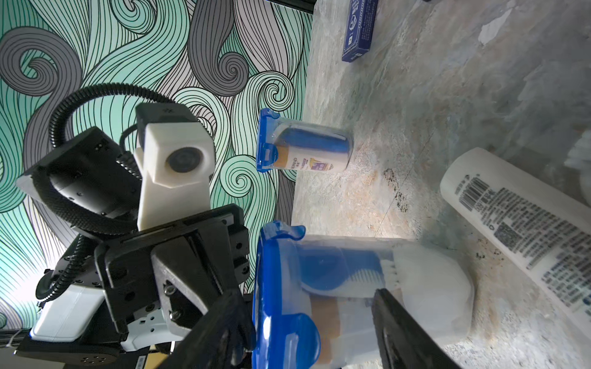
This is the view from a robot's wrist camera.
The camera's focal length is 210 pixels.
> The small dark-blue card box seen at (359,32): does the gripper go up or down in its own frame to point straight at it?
Shift up.
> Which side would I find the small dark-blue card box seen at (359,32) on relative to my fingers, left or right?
The answer is right.
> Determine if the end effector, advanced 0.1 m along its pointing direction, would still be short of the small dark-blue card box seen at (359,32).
yep
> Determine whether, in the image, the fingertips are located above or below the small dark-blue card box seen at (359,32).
The fingertips appear below the small dark-blue card box seen at (359,32) in the image.
